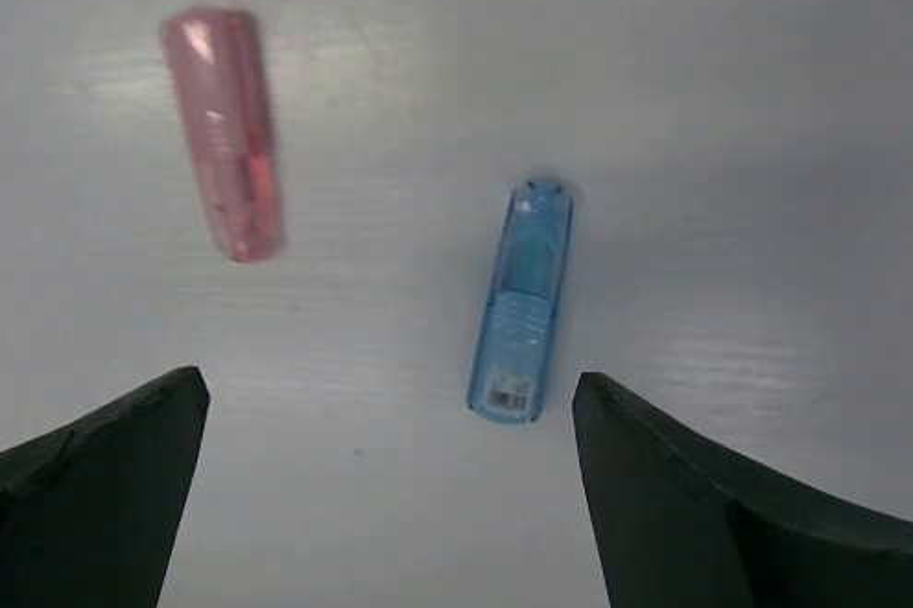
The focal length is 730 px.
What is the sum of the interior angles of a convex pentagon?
The interior angles of a convex pentagon sum to 540 degrees.
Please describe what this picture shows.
Two elongated, translucent plastic items, one pink and one blue, lie on a pale, glossy surface, with two dark gripper fingers visible at the bottom corners.
Give me the longest visible dimension of the light-blue capsule @ [522, 301]. [mm]
86 millimeters or so.
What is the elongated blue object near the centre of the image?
It is a slender, translucent blue plastic item with a small barcode label at its lower end, although its exact identity is uncertain.
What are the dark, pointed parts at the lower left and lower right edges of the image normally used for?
They appear to be gripper fingers, which are normally used for grasping and holding objects.
What size is the pink capsule @ [229, 135] along its longest edge in mm?
That's around 85 millimeters.
